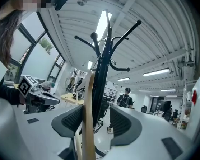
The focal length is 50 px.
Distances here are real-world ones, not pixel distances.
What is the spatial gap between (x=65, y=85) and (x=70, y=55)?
2388 millimetres

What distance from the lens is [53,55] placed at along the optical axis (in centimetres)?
216.1

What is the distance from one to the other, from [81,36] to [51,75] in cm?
281.5

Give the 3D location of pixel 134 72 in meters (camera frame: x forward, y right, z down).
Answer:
(2.711, 1.904, -0.387)

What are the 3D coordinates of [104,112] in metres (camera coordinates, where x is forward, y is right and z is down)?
(1.811, 0.156, 1.187)

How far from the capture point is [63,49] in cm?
231.0

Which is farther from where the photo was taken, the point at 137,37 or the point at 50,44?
the point at 50,44

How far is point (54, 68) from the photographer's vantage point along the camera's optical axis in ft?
8.614

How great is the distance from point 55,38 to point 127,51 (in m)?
3.059

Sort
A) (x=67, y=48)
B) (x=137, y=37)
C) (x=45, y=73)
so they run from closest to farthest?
(x=137, y=37) < (x=45, y=73) < (x=67, y=48)

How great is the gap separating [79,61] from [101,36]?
3.086 meters

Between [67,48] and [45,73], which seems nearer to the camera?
[45,73]

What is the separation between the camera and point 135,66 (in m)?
2.446

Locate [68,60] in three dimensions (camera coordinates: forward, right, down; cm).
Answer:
(353.5, -235.2, -146.5)

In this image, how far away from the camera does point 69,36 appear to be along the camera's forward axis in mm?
1685

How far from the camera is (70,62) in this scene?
12.664ft

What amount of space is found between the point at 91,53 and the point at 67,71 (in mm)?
2632

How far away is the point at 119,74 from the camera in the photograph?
3.883 m

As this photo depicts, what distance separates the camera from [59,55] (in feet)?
8.438

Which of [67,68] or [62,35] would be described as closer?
[62,35]

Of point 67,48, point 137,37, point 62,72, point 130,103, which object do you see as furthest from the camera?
point 62,72

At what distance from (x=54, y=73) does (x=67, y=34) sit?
8.154 ft

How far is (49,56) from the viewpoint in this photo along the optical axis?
1.916 meters
